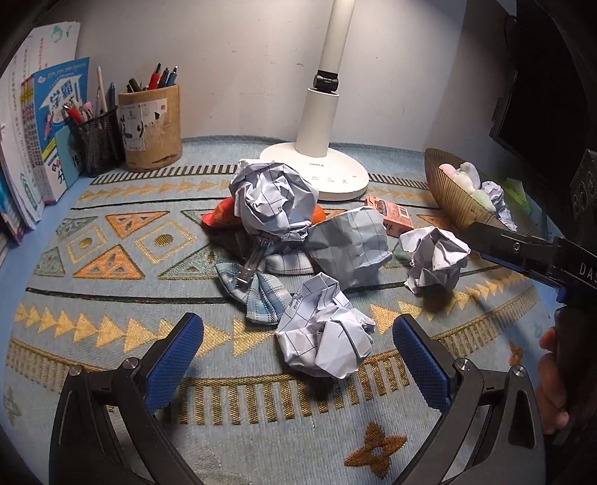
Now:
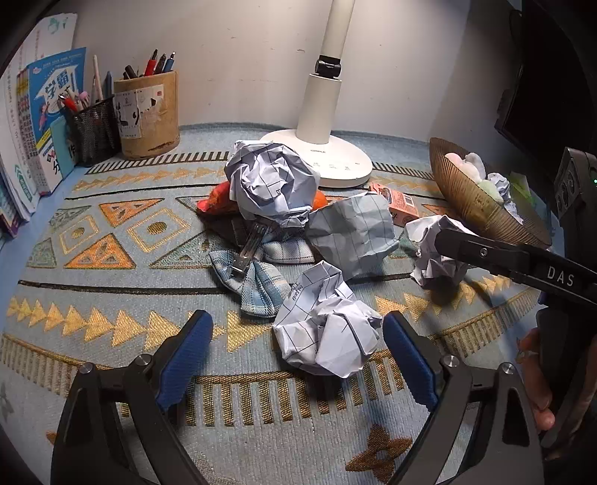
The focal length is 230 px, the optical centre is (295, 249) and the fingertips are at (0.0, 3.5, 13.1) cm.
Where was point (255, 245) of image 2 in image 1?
[259, 258]
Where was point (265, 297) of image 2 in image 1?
[268, 306]
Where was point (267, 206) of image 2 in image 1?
[270, 222]
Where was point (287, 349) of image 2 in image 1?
[289, 353]
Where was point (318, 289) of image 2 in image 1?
[317, 298]
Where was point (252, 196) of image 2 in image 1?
[256, 213]
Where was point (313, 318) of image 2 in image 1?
[313, 325]
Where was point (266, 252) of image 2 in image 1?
[268, 264]
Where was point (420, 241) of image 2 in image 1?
[413, 252]
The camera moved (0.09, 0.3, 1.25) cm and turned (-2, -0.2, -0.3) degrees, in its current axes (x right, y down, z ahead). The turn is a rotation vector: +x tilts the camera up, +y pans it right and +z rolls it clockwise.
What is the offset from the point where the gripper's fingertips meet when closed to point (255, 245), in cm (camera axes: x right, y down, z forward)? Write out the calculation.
In image 1: (259, 258)
Lens distortion: small
With the camera's turn undone = (259, 258) rotated by (2, 0.2, 0.3) degrees = (260, 250)
Disparity in x = 260 − 255 = 5 px, too small to triangulate
Depth ≈ 15.9 cm
Right of the camera = (x − centre x) × depth ÷ focal length = (255 − 295) × 15.9 ÷ 230 = -2.8 cm
Down from the camera = (y − centre y) × depth ÷ focal length = (245 − 249) × 15.9 ÷ 230 = -0.3 cm
Offset = (right, down, depth) − fingertips = (-2.8, -0.3, 15.9) − (0.0, 3.5, 13.1) = (-2.8, -3.8, 2.8) cm
Would the fingertips close on that exact spot? no
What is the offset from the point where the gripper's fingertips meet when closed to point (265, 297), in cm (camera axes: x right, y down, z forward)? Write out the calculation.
In image 1: (268, 306)
Lens distortion: small
With the camera's turn undone = (268, 306) rotated by (2, 0.2, 0.3) degrees = (269, 297)
Disparity in x = 269 − 265 = 4 px, too small to triangulate
Depth ≈ 13.9 cm
Right of the camera = (x − centre x) × depth ÷ focal length = (265 − 295) × 13.9 ÷ 230 = -1.8 cm
Down from the camera = (y − centre y) × depth ÷ focal length = (297 − 249) × 13.9 ÷ 230 = 2.9 cm
Offset = (right, down, depth) − fingertips = (-1.8, 2.9, 13.9) − (0.0, 3.5, 13.1) = (-1.8, -0.6, 0.8) cm
Would the fingertips close on that exact spot? maybe
